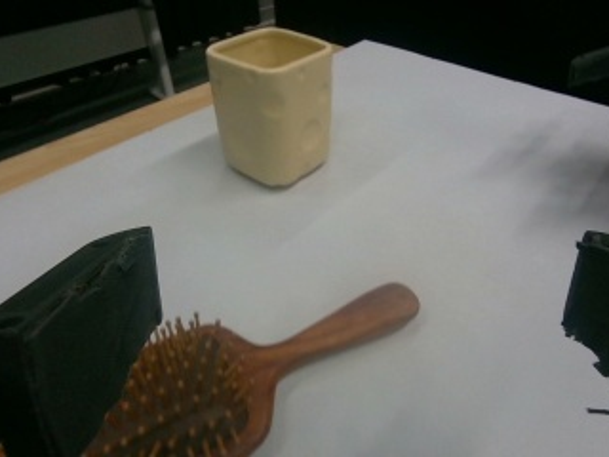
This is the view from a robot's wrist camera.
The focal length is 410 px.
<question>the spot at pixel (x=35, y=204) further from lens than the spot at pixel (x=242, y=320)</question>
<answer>yes</answer>
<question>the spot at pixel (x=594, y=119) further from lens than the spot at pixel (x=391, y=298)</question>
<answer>yes</answer>
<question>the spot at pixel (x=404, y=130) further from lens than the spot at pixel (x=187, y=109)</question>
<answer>no</answer>
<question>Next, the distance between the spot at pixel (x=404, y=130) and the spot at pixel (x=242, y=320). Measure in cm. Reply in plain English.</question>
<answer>The estimated distance from the spot at pixel (x=242, y=320) to the spot at pixel (x=404, y=130) is 29.2 cm.</answer>
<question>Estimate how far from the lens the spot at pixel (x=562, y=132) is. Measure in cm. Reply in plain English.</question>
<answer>Judging by eye, the spot at pixel (x=562, y=132) is 44.9 cm from the camera.</answer>
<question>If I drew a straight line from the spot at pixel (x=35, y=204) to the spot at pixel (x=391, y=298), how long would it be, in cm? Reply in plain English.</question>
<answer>The actual distance between the spot at pixel (x=35, y=204) and the spot at pixel (x=391, y=298) is close to 31.7 cm.</answer>
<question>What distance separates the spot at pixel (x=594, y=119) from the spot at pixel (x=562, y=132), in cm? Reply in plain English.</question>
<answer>Going straight from the spot at pixel (x=594, y=119) to the spot at pixel (x=562, y=132) covers 6.1 cm.</answer>
